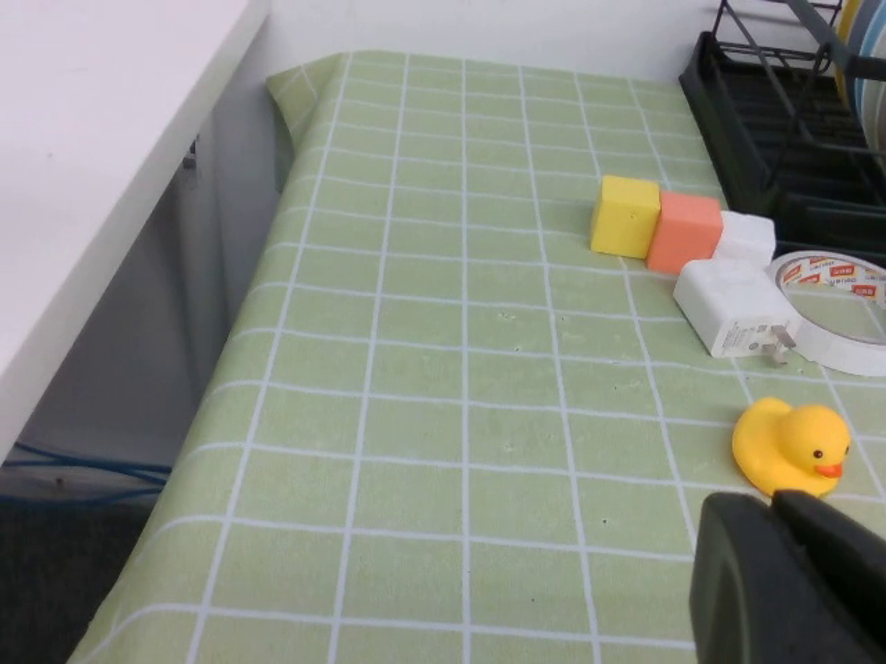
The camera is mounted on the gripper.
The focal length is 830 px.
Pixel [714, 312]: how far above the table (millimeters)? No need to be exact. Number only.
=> 21
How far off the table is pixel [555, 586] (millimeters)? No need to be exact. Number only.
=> 0
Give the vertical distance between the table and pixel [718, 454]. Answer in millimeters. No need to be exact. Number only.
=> 0
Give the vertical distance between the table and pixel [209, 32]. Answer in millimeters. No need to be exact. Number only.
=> 40
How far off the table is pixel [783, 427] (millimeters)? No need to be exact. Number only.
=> 27
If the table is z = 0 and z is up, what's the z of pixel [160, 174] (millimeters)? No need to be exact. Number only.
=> 21
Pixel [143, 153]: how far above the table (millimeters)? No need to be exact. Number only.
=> 40
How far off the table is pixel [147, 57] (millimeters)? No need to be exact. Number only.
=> 40
